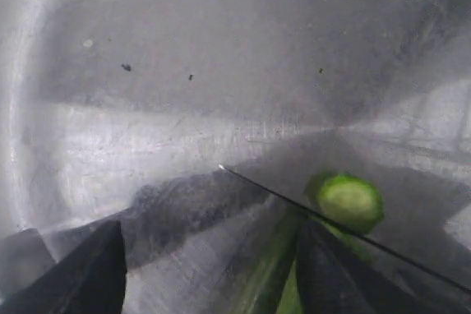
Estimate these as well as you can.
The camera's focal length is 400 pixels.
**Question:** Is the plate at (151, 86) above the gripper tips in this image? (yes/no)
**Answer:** yes

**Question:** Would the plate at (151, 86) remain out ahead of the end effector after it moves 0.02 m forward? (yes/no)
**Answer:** yes

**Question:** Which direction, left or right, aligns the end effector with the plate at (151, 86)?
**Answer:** left

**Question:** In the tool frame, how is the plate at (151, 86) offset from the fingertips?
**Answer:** 0.021 m left / 0.040 m up / 0.038 m forward

